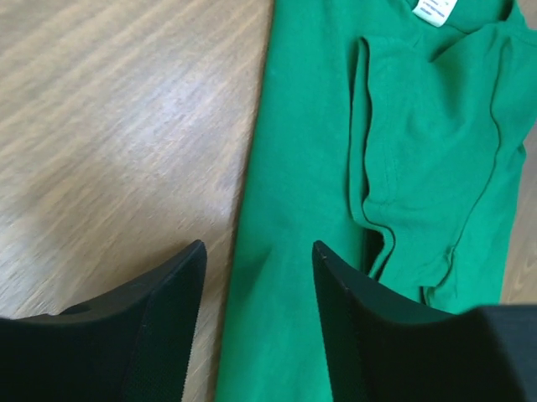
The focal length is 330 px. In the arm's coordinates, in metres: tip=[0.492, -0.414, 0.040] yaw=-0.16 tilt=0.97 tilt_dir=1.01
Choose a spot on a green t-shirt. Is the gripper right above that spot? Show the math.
Green t-shirt: pixel (396, 119)
Going straight down, the gripper lands at: (246, 238)
Offset right in the image ≈ 0.098 m
Offset up in the image ≈ 0.067 m
Image right, in the arm's axes = (cos(yaw), sin(yaw)) = (cos(-0.16), sin(-0.16)) = (0.987, -0.159)
Image up, in the arm's axes = (-sin(yaw), cos(yaw)) = (0.159, 0.987)
Move = offset right × image right + offset up × image up = 0.098 × (0.987, -0.159) + 0.067 × (0.159, 0.987) = (0.107, 0.051) m
Goal = tip + move = (0.492, -0.414) + (0.107, 0.051) = (0.599, -0.363) m
Distance to move = √(0.107² + 0.051²) = 0.119 m
Lined up (within 0.02 m)? 0.119 ≥ 0.02, so no
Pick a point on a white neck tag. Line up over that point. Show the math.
White neck tag: pixel (435, 12)
Going straight down, the gripper lands at: (246, 238)
Offset right in the image ≈ 0.129 m
Offset up in the image ≈ 0.138 m
Image right, in the arm's axes = (cos(yaw), sin(yaw)) = (cos(-0.16), sin(-0.16)) = (0.987, -0.159)
Image up, in the arm's axes = (-sin(yaw), cos(yaw)) = (0.159, 0.987)
Move = offset right × image right + offset up × image up = 0.129 × (0.987, -0.159) + 0.138 × (0.159, 0.987) = (0.149, 0.116) m
Goal = tip + move = (0.492, -0.414) + (0.149, 0.116) = (0.641, -0.298) m
Distance to move = √(0.149² + 0.116²) = 0.189 m
Already lined up (within 0.02 m)? 0.189 ≥ 0.02, so no
